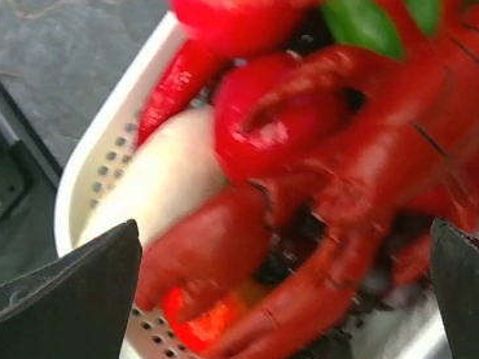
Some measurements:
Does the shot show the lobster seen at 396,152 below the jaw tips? No.
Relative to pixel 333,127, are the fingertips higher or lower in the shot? Lower.
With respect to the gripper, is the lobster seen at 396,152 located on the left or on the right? Right.
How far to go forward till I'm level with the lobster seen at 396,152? 5.9cm.
